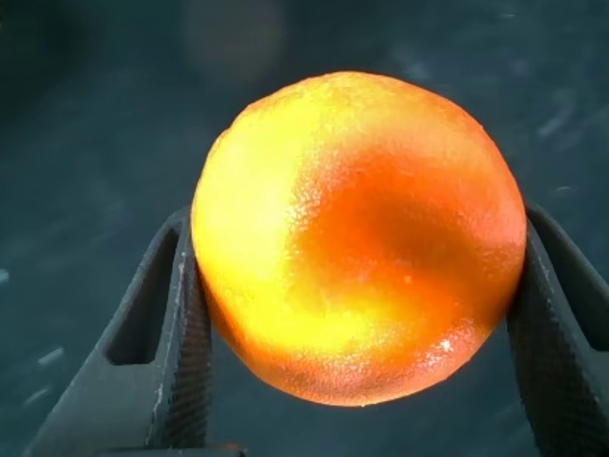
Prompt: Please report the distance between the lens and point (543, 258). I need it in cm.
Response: about 9.5 cm

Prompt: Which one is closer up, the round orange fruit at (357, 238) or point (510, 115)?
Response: the round orange fruit at (357, 238)

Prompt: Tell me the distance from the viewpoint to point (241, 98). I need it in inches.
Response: about 7.5 in

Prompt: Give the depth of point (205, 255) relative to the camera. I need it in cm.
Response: about 9.4 cm

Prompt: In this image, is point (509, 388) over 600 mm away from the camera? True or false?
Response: false

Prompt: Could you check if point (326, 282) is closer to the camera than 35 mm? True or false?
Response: false

